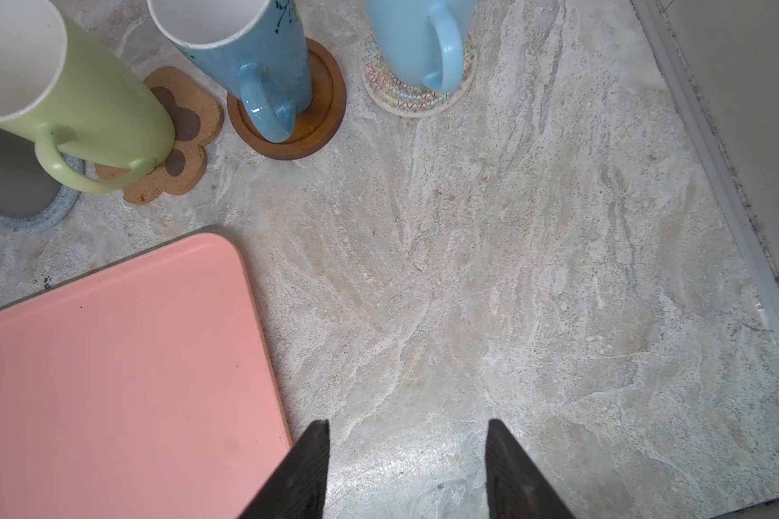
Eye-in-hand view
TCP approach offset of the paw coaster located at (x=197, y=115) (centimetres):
26.5
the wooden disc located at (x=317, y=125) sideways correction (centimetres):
7.1 to the left
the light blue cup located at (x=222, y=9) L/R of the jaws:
left
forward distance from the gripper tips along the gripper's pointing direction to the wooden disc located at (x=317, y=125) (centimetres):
24.5
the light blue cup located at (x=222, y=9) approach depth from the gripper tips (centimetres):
22.0
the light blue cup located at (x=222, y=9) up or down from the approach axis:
up
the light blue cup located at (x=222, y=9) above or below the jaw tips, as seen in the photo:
above
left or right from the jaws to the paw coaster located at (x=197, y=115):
left
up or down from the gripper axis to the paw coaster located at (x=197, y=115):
up
